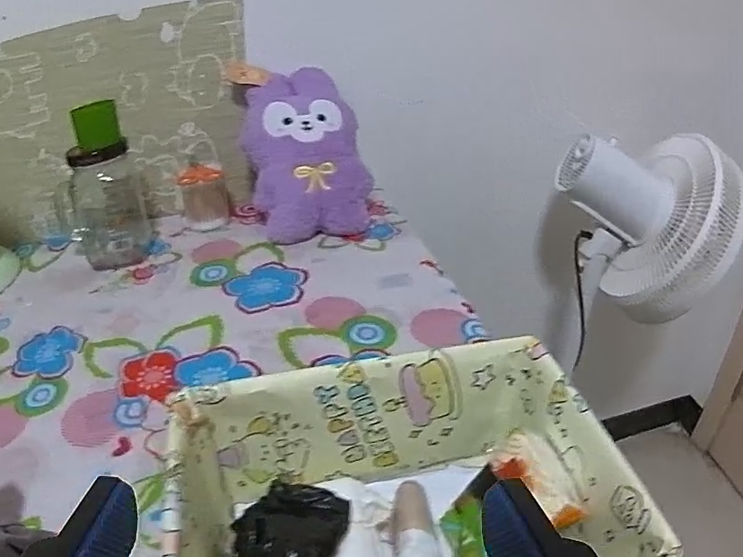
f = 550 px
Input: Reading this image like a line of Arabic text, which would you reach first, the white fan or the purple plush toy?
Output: the white fan
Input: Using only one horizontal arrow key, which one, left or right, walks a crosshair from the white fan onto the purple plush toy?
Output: left
